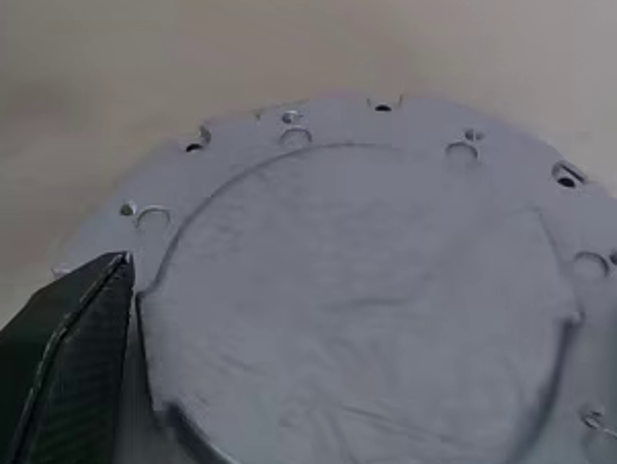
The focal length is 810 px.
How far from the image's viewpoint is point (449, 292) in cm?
10.0

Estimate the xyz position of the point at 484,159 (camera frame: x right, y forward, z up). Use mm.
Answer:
(25, 116, 11)

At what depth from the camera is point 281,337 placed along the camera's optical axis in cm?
9.8

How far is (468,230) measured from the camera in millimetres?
106

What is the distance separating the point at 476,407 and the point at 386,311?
0.01 m

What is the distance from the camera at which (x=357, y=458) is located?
0.288 ft

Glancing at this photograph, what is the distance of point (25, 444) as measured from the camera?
0.07 meters

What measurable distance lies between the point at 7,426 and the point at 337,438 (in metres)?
0.04

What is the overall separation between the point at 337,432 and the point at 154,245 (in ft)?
0.12

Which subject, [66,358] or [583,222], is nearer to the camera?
[66,358]

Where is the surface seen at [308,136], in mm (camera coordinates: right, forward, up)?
(0, 120, 14)

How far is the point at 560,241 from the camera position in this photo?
0.11 metres

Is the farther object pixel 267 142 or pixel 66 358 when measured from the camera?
pixel 267 142

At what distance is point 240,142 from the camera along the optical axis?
4.75 inches

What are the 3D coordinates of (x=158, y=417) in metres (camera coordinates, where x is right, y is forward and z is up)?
(-0.017, 0.095, -0.021)

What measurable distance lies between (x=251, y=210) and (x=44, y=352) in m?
0.04

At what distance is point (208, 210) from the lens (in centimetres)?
11.1

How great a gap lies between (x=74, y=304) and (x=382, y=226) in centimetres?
4.0

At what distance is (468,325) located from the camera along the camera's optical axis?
0.10 meters
